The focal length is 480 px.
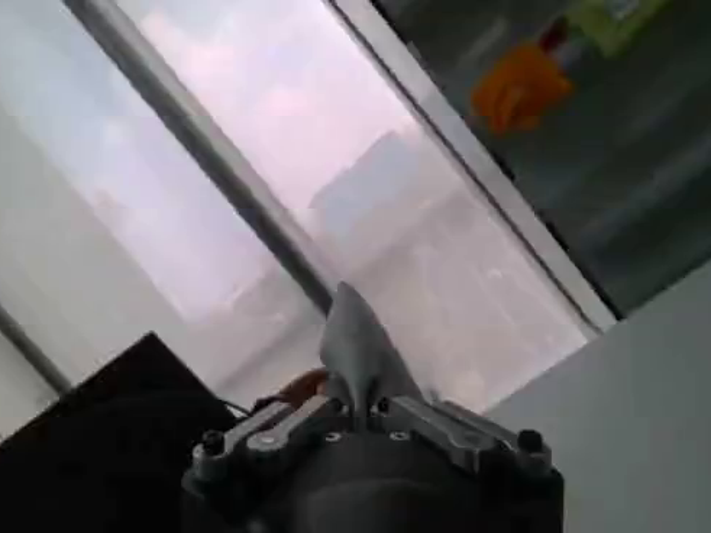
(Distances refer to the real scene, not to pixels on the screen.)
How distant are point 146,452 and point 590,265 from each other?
128.1cm

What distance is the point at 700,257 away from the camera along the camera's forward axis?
141.2 centimetres

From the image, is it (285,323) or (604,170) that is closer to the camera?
(604,170)

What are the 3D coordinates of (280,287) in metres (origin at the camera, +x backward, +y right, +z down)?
(-1.885, -0.301, 0.083)

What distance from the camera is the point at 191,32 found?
1.711 metres

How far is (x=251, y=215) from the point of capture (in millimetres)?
1828

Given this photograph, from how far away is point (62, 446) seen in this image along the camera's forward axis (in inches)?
26.30

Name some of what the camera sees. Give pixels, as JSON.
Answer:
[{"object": "grey shirt fabric", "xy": [359, 348]}]

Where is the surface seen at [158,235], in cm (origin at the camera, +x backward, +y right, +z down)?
(-189.7, -80.2, -12.7)

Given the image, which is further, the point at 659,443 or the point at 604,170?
the point at 604,170

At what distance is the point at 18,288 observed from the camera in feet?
6.585

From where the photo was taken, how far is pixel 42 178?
189.7cm

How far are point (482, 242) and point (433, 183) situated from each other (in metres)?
0.275

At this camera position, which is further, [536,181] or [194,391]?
[536,181]

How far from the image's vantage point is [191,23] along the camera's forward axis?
170.3cm

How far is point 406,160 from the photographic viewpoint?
5.584 feet

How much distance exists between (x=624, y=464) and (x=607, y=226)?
0.774m

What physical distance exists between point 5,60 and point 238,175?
1.053m
